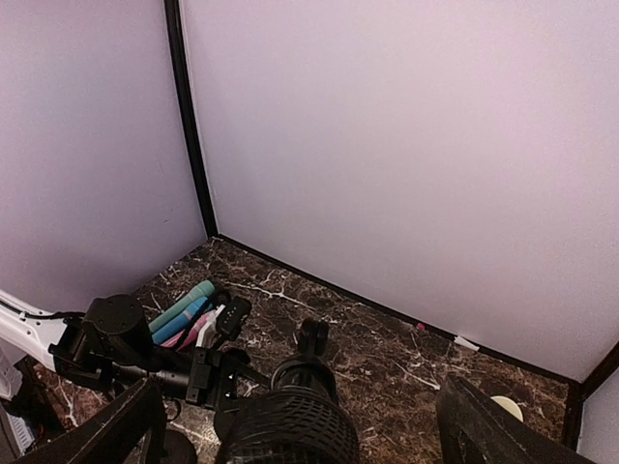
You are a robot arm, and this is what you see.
<question>What's the z-distance of pixel (77, 147) from the camera?
(A) 172.6 centimetres
(B) 279.3 centimetres
(C) 65.9 centimetres
(D) 106.7 centimetres</question>
<answer>C</answer>
<question>How far is pixel (299, 97) located from pixel (257, 167)?
(A) 12.6 centimetres
(B) 24.1 centimetres</question>
<answer>B</answer>
<question>pixel (315, 187) further than 180 centimetres from cam
(A) No
(B) Yes</question>
<answer>A</answer>
